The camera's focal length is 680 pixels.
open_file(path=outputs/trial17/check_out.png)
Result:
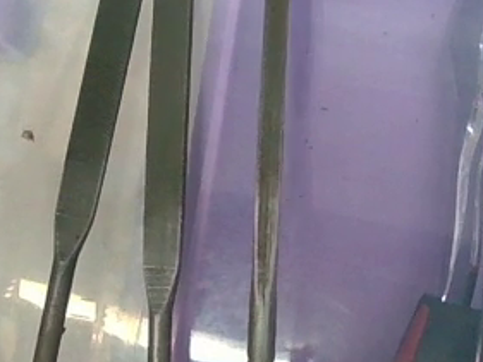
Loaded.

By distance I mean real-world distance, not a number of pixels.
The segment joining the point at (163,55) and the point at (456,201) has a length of 9.6 centimeters.
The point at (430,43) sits 18.9 centimeters from the camera.
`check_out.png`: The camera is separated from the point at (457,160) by 18.1 centimeters.
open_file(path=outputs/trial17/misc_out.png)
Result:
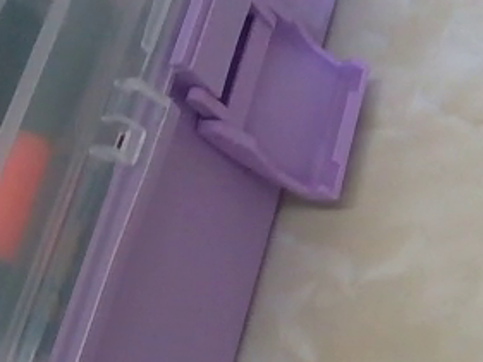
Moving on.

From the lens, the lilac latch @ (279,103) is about 20.6 centimeters away.
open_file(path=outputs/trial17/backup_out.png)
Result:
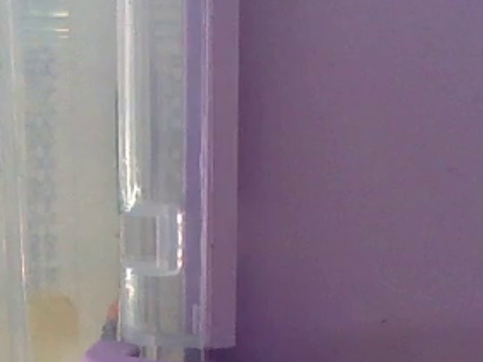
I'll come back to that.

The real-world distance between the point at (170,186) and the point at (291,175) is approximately 1.8 centimeters.
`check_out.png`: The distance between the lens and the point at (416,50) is 19.0 centimeters.
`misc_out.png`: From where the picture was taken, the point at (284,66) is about 20.8 centimeters away.
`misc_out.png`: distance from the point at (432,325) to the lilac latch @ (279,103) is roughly 7.8 centimeters
